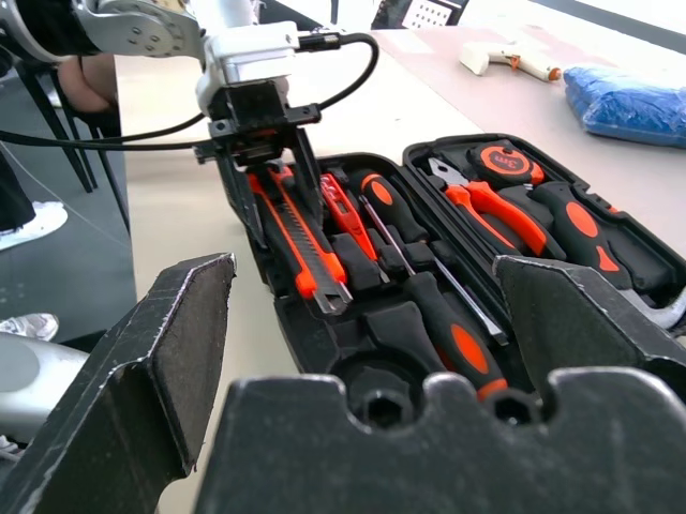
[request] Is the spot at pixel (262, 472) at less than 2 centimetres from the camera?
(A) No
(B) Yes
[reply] (A) No
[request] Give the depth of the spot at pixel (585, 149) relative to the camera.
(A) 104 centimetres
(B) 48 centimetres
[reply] (B) 48 centimetres
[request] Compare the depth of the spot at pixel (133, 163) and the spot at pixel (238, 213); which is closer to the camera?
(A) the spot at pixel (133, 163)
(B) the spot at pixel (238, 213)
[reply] (B) the spot at pixel (238, 213)
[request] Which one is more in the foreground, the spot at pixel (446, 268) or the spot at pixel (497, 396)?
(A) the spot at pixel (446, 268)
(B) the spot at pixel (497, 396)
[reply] (B) the spot at pixel (497, 396)
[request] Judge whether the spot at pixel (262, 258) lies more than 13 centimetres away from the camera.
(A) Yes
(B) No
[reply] (A) Yes
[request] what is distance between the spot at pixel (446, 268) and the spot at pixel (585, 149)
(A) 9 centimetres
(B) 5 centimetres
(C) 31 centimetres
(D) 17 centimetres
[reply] (C) 31 centimetres
